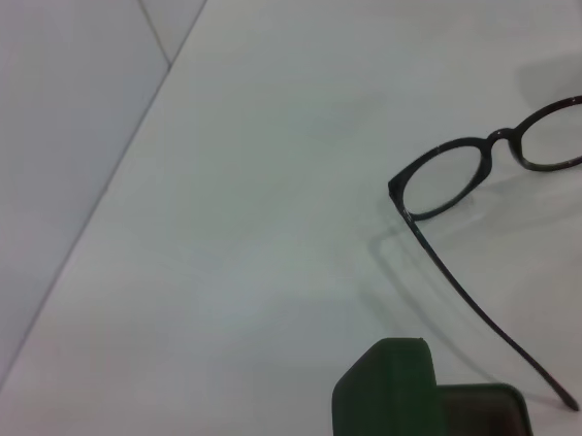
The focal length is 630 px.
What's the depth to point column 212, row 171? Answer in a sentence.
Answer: The distance between the lens and point column 212, row 171 is 46.0cm.
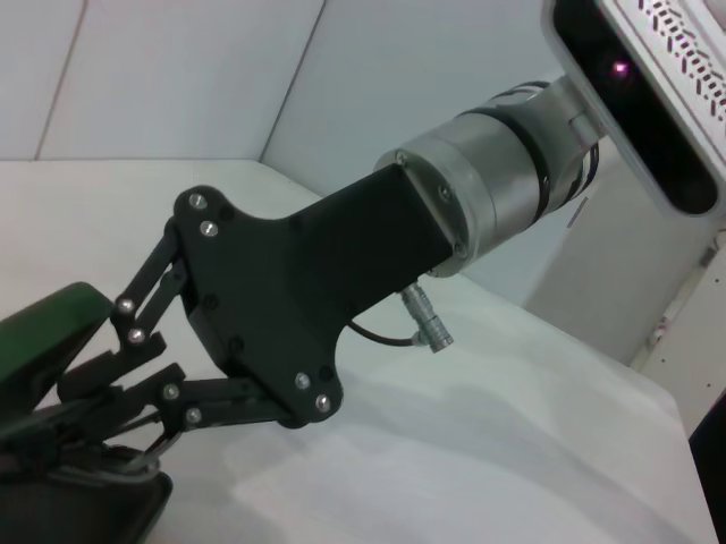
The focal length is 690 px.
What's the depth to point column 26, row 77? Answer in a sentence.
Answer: The distance between the lens and point column 26, row 77 is 50.2cm.
